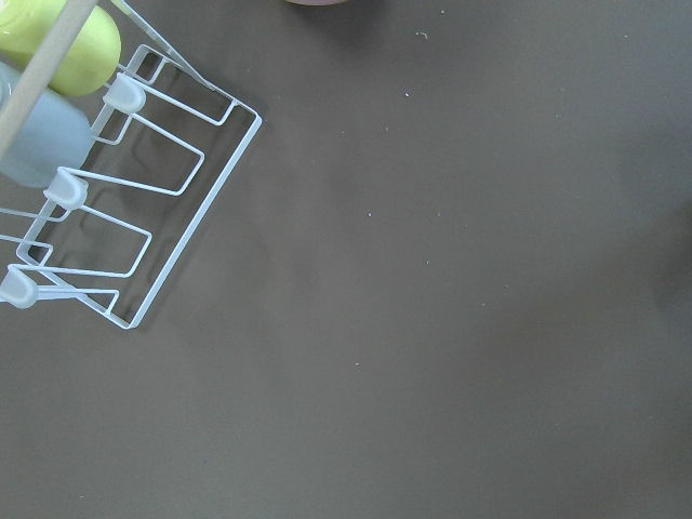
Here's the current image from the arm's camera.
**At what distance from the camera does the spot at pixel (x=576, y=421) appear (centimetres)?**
approximately 42.2 cm

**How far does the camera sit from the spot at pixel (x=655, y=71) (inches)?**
approximately 16.6 in

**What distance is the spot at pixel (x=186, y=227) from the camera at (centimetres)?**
approximately 45.4 cm

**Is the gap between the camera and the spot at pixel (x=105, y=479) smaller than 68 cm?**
yes

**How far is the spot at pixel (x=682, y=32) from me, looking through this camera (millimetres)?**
approximately 421 mm

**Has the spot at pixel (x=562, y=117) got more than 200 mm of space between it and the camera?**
yes

